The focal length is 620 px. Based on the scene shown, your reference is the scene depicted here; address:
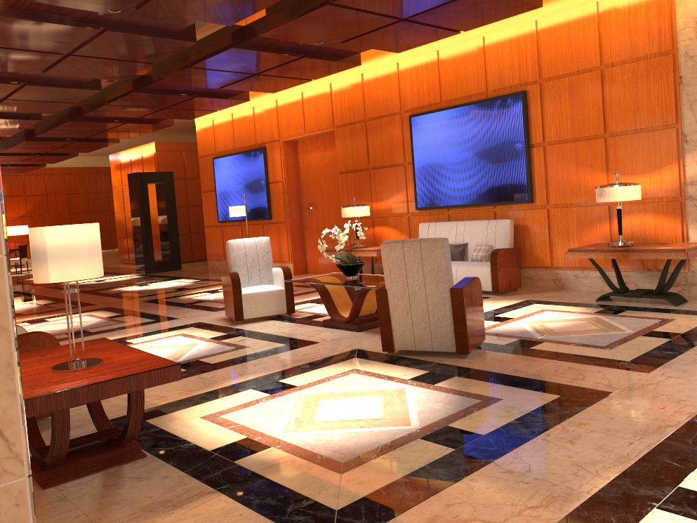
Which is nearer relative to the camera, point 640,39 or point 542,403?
point 542,403

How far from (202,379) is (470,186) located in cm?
520

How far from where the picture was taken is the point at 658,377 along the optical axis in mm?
4077

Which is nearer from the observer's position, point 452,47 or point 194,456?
point 194,456

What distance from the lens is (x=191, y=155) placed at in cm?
1809

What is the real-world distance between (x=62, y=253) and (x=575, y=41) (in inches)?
259

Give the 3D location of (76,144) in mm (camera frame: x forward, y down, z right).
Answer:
(14924, -2839, -6596)

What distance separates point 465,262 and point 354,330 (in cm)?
262

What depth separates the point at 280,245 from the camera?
485 inches

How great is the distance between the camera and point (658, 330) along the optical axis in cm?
537

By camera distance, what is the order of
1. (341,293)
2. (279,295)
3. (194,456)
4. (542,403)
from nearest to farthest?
(194,456)
(542,403)
(341,293)
(279,295)

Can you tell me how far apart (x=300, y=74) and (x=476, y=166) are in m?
2.94

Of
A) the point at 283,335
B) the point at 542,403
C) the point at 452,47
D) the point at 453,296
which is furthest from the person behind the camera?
the point at 452,47

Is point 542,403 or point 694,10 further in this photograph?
point 694,10

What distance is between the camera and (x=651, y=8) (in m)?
6.76

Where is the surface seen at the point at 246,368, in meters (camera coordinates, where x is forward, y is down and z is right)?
(5.12, 0.88, -0.83)

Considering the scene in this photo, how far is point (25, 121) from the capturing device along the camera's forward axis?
37.0 feet

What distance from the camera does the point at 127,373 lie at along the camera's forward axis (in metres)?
3.02

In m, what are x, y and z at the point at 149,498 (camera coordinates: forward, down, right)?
(2.87, 1.08, -0.90)

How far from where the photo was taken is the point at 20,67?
758cm

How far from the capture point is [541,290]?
317 inches

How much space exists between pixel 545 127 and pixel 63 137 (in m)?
10.6

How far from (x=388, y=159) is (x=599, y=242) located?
3656 millimetres
